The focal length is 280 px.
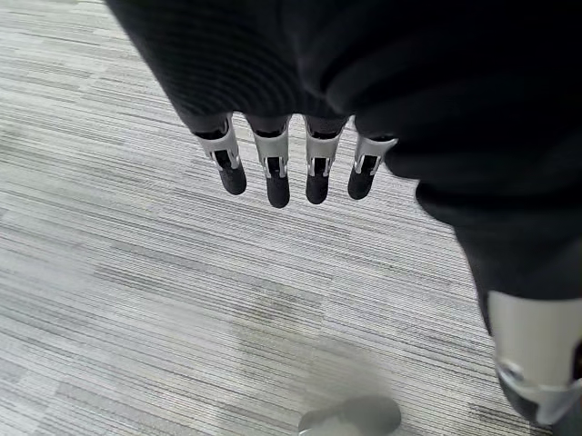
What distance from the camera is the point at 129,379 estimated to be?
1.604ft

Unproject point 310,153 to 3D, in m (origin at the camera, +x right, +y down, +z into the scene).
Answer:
(0.007, -0.041, 0.144)

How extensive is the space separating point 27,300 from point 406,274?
2.435ft

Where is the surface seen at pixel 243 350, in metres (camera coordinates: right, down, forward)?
(-0.097, 0.209, 0.512)

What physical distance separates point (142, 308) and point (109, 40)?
891 mm

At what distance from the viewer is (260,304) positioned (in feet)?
1.80

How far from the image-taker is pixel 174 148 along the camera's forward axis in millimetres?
711

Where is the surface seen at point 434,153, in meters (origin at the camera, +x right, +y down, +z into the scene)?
(0.031, -0.018, 0.065)

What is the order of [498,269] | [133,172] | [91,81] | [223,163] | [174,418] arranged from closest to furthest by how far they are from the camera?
[498,269] < [223,163] < [174,418] < [133,172] < [91,81]

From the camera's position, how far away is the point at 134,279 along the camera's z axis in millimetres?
564

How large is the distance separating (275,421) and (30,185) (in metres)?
0.75

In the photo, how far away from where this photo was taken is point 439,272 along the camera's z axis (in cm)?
58.1

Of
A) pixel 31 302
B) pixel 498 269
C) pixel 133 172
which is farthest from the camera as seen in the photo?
pixel 133 172

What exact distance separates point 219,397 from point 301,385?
0.455 ft

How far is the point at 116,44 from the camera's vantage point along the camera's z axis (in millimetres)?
891

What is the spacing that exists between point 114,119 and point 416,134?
0.90m

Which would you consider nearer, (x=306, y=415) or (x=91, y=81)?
(x=306, y=415)

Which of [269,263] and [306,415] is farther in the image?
[269,263]

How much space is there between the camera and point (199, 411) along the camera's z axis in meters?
0.47

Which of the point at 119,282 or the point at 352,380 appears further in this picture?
the point at 119,282

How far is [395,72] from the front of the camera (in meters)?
0.06

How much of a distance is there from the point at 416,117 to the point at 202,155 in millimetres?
710

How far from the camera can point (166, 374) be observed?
1.617 feet
